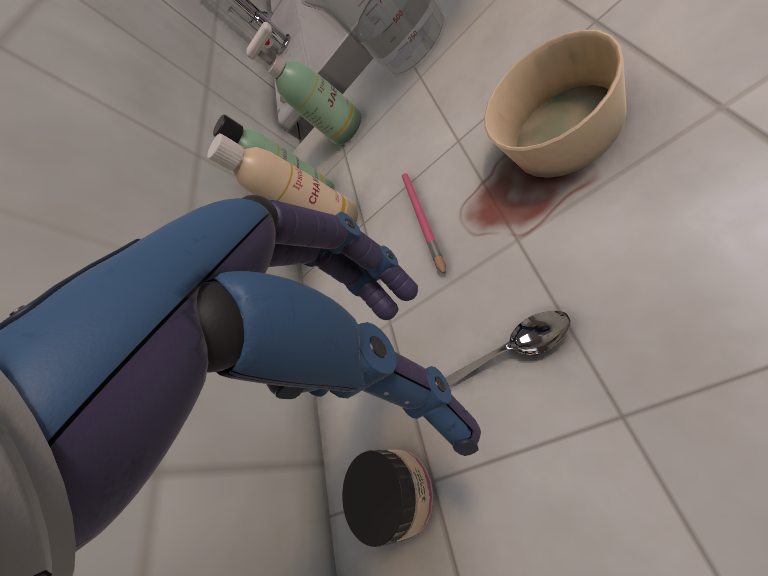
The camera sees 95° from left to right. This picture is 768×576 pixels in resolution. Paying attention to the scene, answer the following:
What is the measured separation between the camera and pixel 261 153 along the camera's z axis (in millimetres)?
376

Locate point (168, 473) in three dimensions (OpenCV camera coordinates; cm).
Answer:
(-16.5, 14.2, 27.0)

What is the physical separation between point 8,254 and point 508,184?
0.410 m

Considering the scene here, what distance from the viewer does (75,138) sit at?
364 millimetres

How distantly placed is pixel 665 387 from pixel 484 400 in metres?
0.115

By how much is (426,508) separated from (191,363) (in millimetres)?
261

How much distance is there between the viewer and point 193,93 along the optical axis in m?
0.563

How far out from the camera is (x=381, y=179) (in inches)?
18.02

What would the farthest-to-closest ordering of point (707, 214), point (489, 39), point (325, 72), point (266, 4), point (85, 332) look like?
1. point (266, 4)
2. point (325, 72)
3. point (489, 39)
4. point (707, 214)
5. point (85, 332)

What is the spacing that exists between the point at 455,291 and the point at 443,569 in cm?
21.6

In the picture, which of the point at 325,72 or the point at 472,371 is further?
the point at 325,72

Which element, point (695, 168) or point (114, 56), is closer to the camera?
point (695, 168)

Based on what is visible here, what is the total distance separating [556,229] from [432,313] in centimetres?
12.9

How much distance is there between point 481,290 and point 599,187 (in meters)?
0.119

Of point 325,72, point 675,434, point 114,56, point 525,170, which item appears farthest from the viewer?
point 325,72

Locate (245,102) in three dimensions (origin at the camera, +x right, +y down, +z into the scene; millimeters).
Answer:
(-265, -355, 674)

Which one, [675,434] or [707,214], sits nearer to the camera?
[675,434]

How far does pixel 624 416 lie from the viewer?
0.217 metres

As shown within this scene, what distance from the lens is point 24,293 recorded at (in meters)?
0.263

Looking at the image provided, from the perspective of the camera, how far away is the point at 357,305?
41.3 centimetres

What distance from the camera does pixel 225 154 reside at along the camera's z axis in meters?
0.357

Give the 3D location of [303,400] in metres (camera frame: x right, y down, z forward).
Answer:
(-0.091, 0.128, 0.400)

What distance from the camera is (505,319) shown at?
28.7 centimetres
